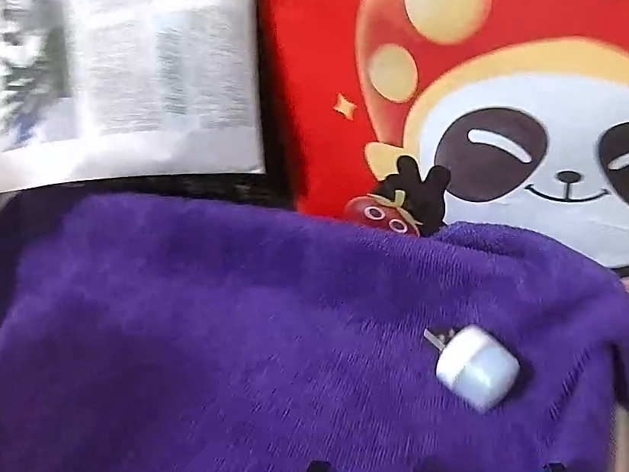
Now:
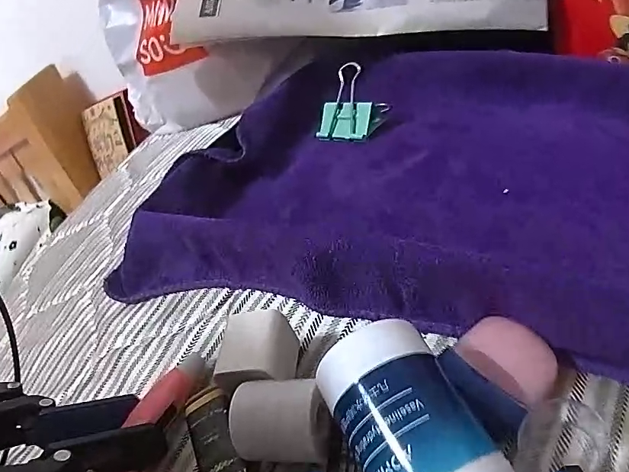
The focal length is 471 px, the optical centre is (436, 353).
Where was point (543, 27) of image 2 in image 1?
[257, 167]
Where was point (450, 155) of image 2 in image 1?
[120, 422]
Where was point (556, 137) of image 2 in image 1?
[258, 386]
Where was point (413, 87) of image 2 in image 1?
[106, 253]
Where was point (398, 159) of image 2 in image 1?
[68, 421]
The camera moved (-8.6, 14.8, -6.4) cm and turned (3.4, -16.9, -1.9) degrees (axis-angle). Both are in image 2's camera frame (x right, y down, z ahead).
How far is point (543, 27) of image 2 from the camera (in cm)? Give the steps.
Same point in image 1: (257, 167)
Lens distortion: too large to triangulate
Estimated depth ≈ 24.5 cm
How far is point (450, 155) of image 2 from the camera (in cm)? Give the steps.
Same point in image 1: (120, 422)
Lens distortion: too large to triangulate
Estimated depth ≈ 25.1 cm
